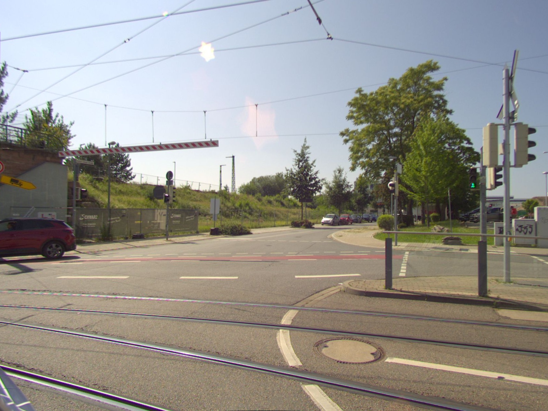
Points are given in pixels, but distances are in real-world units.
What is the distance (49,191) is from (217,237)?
11.3m

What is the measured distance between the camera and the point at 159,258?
1253 cm

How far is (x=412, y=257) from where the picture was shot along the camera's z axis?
1204 cm

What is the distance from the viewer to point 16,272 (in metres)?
9.27

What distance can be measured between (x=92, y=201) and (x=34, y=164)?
5171mm

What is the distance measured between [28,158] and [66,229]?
10.7 metres

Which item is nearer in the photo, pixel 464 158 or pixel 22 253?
pixel 22 253

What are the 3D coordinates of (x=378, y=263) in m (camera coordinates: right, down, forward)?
(3.13, 1.68, 10.29)

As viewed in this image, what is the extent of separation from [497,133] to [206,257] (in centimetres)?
953

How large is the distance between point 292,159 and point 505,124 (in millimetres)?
34287

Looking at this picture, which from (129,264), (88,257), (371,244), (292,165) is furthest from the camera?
(292,165)

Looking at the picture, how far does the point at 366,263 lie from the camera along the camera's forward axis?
10.3m

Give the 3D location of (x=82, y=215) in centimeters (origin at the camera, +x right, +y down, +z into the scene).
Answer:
(-1102, 55, 1943)

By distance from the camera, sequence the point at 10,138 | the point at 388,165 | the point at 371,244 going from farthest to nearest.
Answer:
the point at 388,165 > the point at 10,138 > the point at 371,244

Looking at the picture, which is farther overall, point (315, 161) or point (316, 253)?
point (315, 161)

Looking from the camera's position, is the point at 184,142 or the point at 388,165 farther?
the point at 388,165

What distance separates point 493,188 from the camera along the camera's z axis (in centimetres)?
1334

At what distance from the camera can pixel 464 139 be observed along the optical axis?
1718 inches

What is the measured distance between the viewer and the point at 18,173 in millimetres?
19987

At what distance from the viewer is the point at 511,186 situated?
278 inches

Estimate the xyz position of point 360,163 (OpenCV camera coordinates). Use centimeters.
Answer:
(792, -377, 3156)

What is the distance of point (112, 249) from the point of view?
17.3 m

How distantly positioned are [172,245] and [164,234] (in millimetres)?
6192
